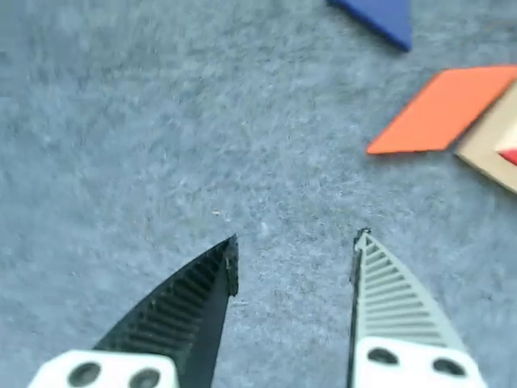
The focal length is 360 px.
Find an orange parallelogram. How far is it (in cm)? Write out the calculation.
Pixel: (456, 94)
Edge pixels: (422, 88), (463, 130)
Span in pixels = √((463 - 422)² + (130 - 88)²) = 59 px
Real span ≈ 2.6 cm
Depth = focal length · real span / span in pixels = 360 · 2.6 / 59 = 15.9 cm
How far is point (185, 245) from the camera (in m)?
0.203
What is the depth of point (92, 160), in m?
0.201
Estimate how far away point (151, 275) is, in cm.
21.0
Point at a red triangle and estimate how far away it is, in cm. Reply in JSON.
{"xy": [509, 153], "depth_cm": 16.5}
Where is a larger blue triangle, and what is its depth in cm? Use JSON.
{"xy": [388, 16], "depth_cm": 16.1}
